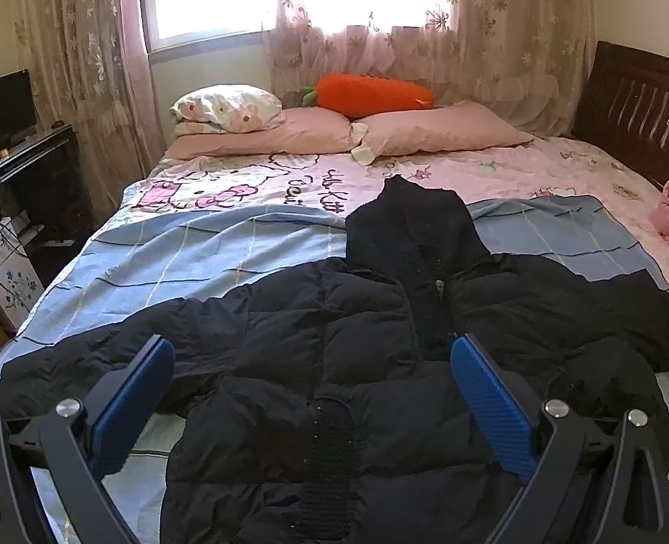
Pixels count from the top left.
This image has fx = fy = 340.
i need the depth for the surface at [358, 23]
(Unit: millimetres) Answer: ~1074 millimeters.
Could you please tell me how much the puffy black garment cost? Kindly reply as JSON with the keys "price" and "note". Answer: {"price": null, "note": "I'm sorry, but the price can't be told from the photo."}
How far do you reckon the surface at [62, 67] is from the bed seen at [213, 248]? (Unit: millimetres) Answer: ~1415 millimeters.
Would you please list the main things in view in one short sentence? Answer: I can see a black padded jacket, a bed with pillows and a blue cover, a carrot-shaped cushion, curtains, a window, a dark desk with a screen, and two gripper fingers with blue pads.
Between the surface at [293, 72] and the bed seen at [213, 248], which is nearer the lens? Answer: The bed seen at [213, 248].
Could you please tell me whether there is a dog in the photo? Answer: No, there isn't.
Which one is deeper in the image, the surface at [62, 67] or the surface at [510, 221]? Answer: The surface at [62, 67].
